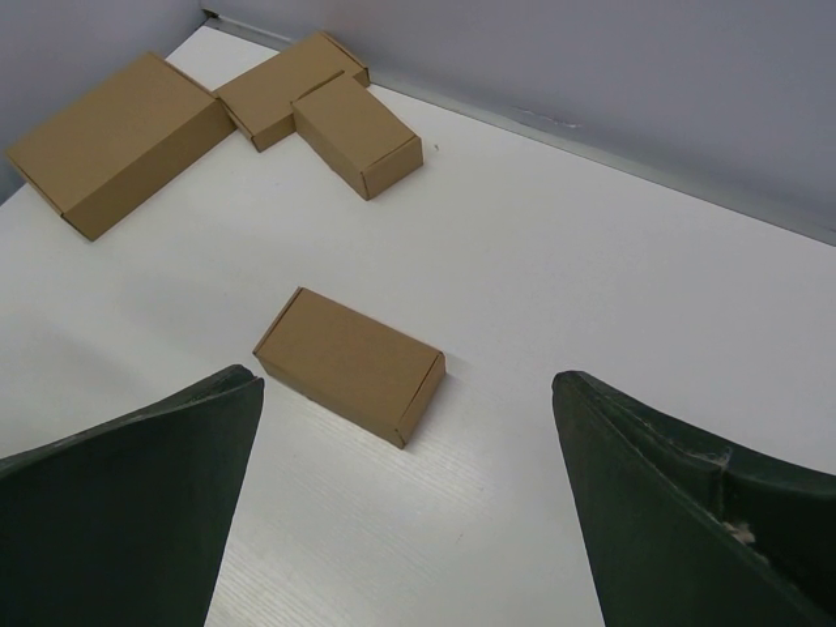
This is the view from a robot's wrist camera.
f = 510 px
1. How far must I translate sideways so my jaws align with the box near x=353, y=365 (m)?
left by 0.060
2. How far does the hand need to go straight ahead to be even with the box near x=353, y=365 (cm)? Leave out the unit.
21.0
